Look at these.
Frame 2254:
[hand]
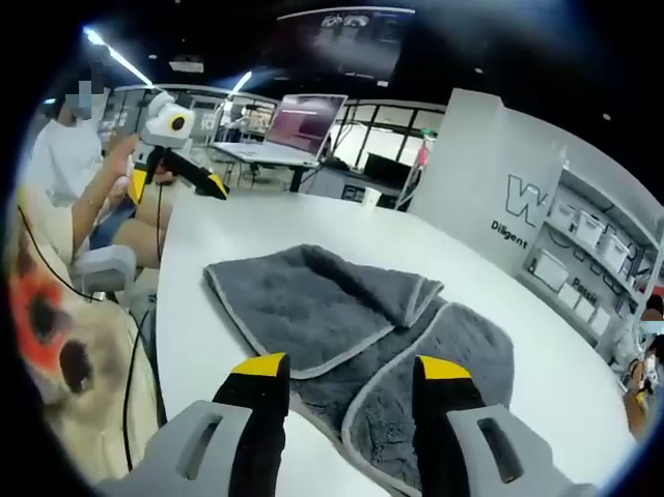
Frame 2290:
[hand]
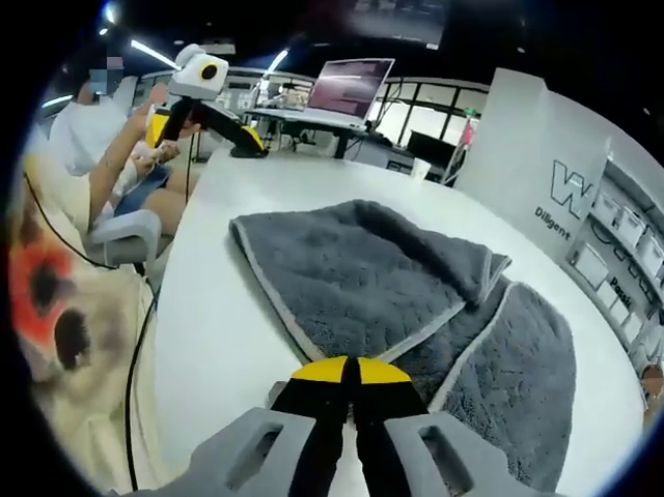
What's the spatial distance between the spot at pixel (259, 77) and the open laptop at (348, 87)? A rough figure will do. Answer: ~5840 mm
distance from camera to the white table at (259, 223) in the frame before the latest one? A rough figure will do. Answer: ~441 mm
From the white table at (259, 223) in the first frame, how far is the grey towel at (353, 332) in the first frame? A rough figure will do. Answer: ~321 mm
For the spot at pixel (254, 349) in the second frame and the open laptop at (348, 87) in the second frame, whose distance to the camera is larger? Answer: the open laptop at (348, 87) in the second frame
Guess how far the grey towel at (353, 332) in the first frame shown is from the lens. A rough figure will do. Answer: ~231 mm
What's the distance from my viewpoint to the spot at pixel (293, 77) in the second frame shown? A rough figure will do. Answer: ~4198 mm
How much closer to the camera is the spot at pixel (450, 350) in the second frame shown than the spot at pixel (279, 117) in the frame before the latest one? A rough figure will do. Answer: 579 mm
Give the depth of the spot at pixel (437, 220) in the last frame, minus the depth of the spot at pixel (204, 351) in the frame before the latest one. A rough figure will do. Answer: 281 mm
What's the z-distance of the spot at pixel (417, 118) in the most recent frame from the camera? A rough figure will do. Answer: ~3433 mm
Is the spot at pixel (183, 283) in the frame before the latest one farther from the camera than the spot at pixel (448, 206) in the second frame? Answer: no
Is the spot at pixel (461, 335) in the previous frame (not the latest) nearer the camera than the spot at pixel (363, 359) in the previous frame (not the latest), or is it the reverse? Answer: the spot at pixel (363, 359) in the previous frame (not the latest)
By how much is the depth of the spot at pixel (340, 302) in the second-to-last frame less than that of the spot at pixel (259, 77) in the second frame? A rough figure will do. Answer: 3730 mm
